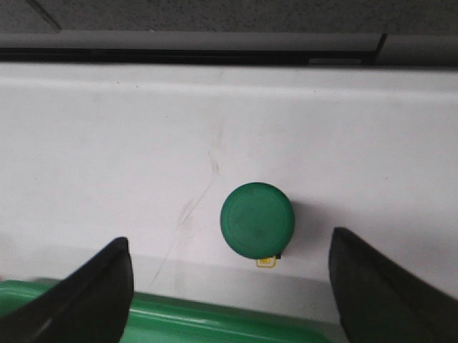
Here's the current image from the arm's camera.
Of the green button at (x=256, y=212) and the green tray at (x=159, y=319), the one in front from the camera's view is the green button.
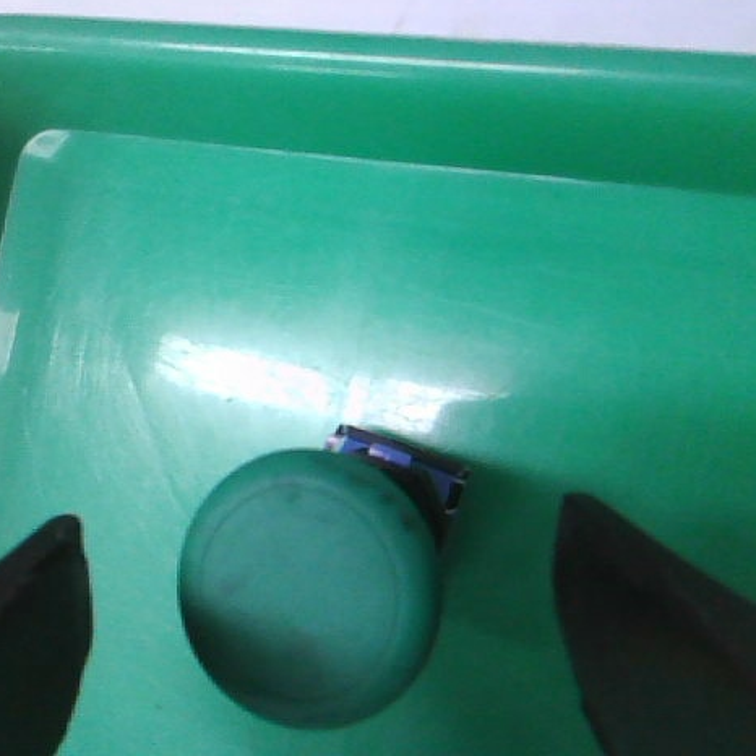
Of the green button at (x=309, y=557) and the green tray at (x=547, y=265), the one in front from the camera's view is the green button.
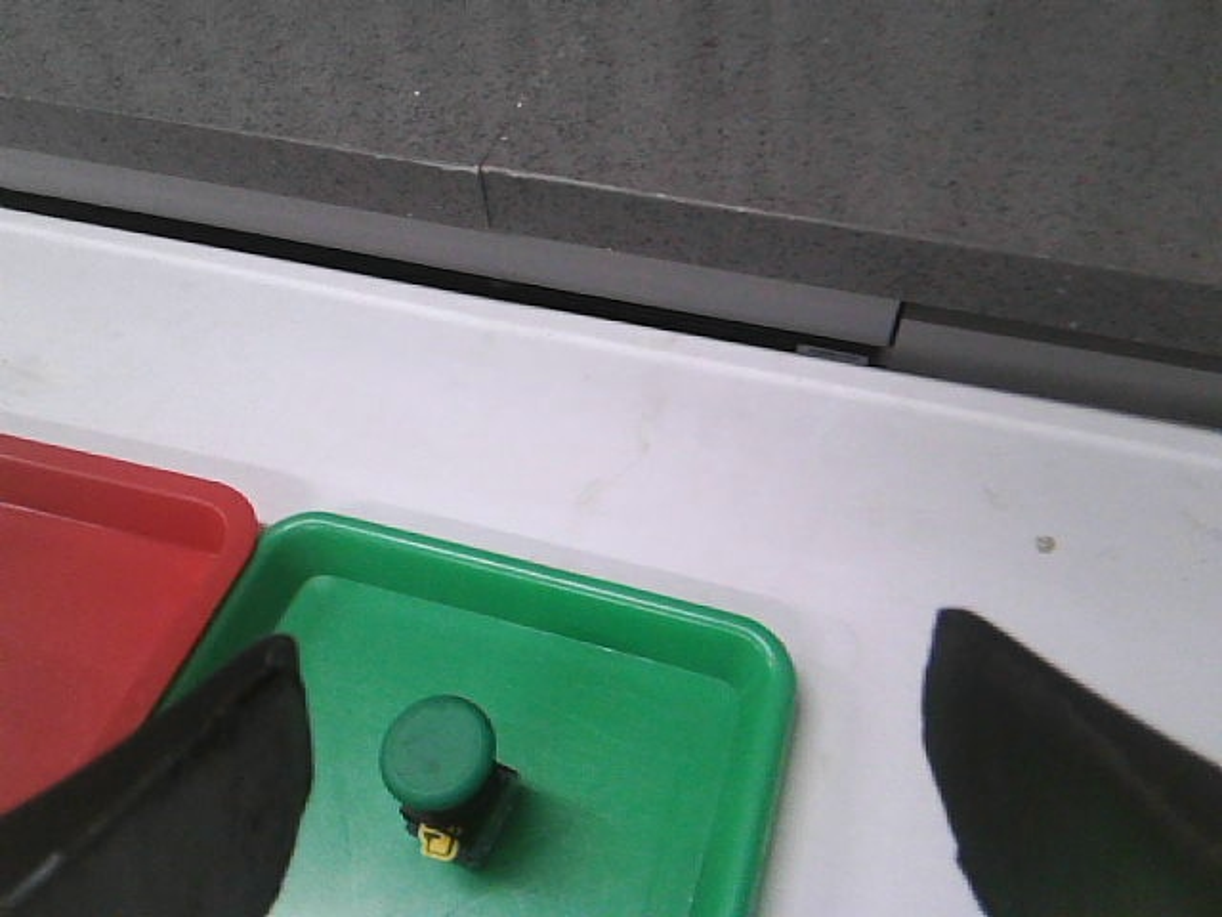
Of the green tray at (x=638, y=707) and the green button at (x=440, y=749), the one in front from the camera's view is the green button.
